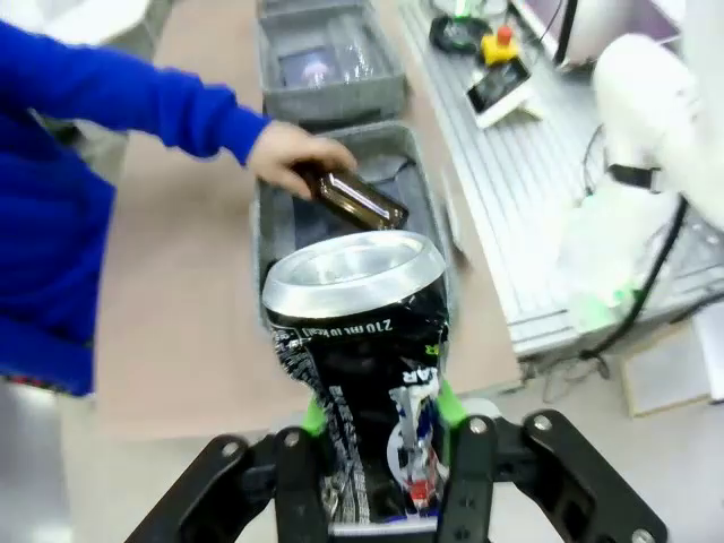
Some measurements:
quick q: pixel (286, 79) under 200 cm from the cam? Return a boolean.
true
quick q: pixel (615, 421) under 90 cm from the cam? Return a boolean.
false
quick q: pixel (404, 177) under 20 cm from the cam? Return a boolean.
false
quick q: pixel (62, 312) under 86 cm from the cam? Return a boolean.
true
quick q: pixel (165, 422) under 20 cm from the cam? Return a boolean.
false
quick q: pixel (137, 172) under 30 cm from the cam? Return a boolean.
false
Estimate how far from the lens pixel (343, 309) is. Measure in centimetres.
9.9
